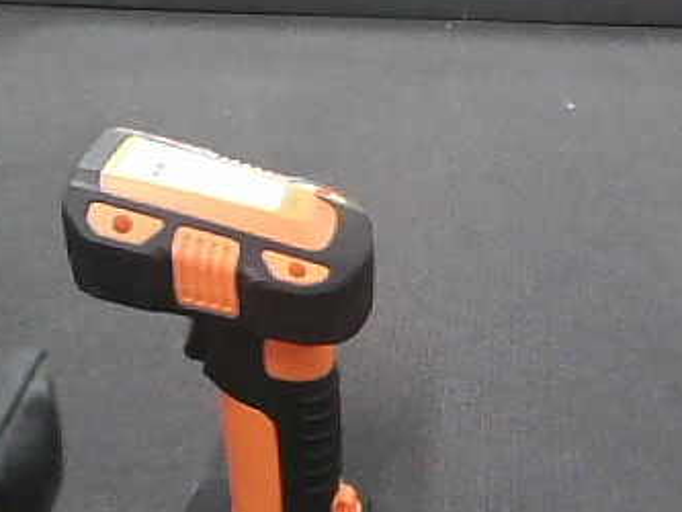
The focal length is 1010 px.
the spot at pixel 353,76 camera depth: 83.7 centimeters.
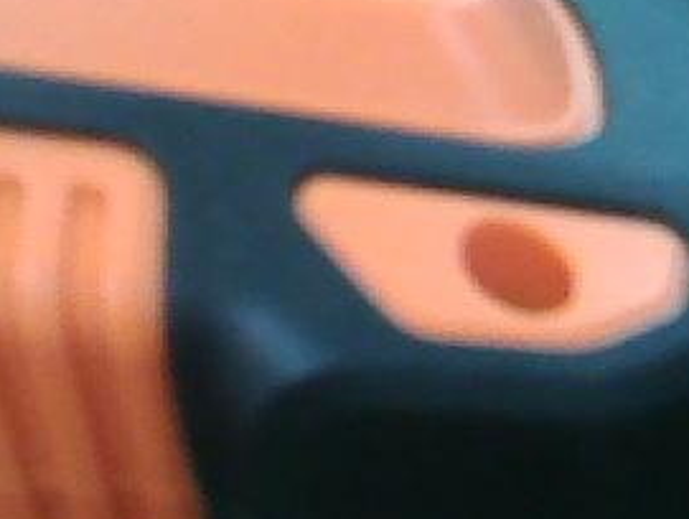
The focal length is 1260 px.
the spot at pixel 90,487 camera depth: 6.6 centimeters.
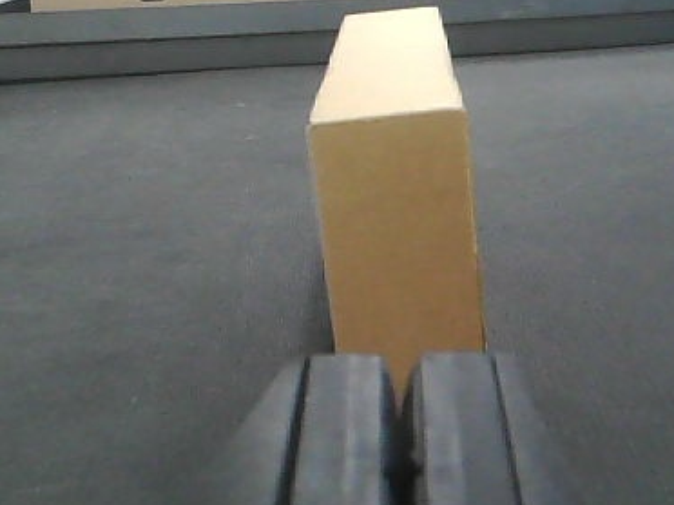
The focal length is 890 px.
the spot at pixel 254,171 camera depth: 69.4 centimeters.
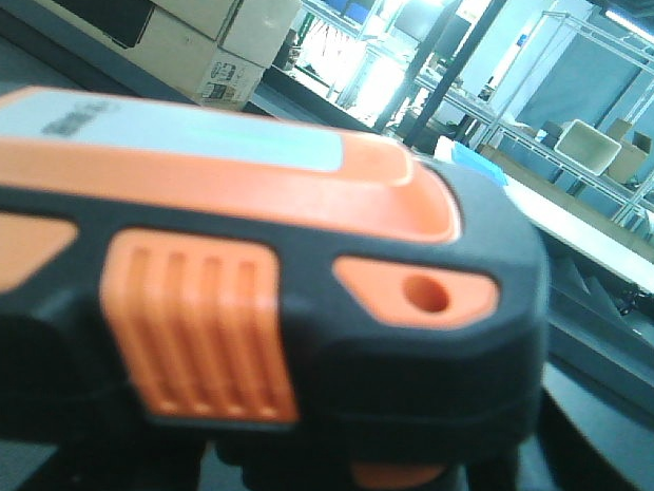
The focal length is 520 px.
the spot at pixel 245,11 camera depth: 78.7 centimeters.
